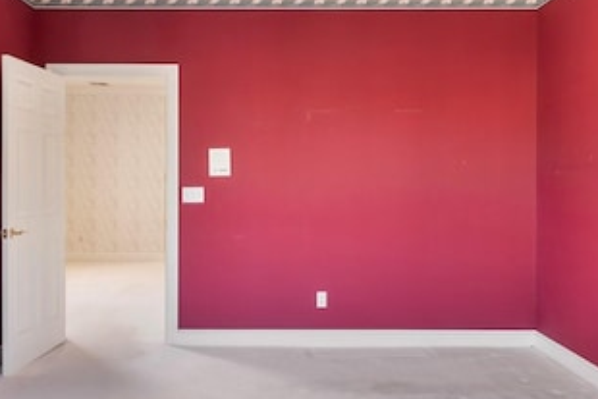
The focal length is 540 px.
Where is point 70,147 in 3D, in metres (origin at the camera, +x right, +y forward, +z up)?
(-3.34, 7.69, 0.77)

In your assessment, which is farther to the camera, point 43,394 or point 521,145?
point 521,145

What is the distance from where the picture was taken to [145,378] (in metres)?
3.29

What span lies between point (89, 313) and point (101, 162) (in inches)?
136

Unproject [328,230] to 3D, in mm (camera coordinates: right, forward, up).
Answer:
(214, 3993, -217)

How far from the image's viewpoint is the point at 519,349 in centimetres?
396

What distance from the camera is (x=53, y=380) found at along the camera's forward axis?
3234 millimetres

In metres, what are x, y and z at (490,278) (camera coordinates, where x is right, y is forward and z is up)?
(1.41, 4.04, -0.57)

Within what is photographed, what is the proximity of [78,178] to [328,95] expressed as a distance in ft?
16.7

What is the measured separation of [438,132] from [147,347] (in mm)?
2631

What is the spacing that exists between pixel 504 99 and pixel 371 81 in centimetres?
100

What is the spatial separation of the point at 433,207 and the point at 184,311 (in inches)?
78.1

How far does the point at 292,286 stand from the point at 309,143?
1.06 metres

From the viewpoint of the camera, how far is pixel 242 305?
3976mm

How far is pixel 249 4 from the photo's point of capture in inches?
152

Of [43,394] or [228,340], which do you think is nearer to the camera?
[43,394]

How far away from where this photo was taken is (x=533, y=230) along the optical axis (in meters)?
4.05

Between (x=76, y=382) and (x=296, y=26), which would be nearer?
(x=76, y=382)

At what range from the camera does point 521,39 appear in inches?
156

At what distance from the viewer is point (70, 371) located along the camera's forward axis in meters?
3.39

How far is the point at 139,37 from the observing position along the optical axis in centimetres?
387
